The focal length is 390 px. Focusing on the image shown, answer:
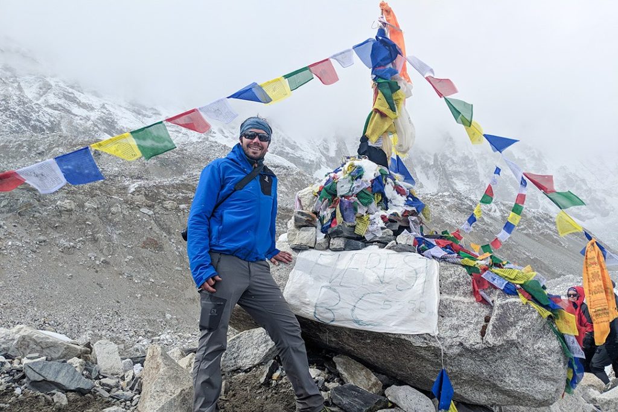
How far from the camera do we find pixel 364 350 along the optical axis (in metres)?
4.23

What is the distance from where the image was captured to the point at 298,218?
17.9ft

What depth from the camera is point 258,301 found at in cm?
342

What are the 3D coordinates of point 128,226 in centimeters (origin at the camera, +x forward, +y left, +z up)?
(1786, 835, -95)

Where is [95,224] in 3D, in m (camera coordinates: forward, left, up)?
(16.83, 9.34, -0.82)

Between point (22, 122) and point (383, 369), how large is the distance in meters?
60.6

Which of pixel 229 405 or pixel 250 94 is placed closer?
pixel 229 405

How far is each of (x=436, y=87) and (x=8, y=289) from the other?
1321 centimetres

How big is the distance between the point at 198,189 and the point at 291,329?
1.47m

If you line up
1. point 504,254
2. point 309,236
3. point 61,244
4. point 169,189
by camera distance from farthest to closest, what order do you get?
point 504,254 > point 169,189 > point 61,244 > point 309,236

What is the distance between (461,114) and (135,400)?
18.5 feet

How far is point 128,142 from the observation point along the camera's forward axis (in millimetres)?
4738

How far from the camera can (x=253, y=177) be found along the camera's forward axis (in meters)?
3.50

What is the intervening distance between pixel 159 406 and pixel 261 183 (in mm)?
2097

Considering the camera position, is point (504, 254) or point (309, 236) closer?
point (309, 236)

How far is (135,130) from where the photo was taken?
496 centimetres

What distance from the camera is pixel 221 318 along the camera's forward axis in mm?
3107

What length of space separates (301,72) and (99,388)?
505cm

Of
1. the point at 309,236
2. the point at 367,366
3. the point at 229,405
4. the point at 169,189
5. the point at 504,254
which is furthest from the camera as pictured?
the point at 504,254

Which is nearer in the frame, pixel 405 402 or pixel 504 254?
pixel 405 402

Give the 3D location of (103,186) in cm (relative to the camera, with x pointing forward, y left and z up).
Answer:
(2023, 1079, 105)

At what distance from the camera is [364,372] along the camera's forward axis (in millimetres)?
4273

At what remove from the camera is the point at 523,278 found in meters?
4.04
